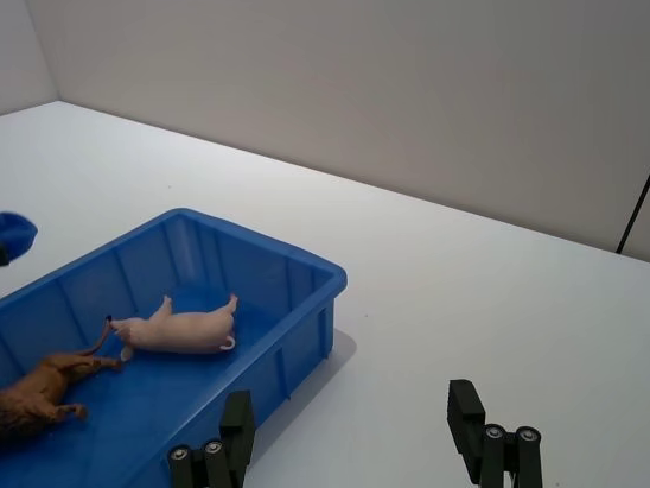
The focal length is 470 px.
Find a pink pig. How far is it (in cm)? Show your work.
Pixel: (185, 333)
Opposite edges: (116, 330), (233, 321)
Size in pixels = √((233 - 116)² + (330 - 321)²) = 117 px
Actual size ≈ 8.8 cm
Distance = focal length × actual size / size in pixels = 470 × 8.8 / 117 = 35.4 cm
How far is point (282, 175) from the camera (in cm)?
60.1
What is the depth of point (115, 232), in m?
0.512
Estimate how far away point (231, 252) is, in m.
0.382
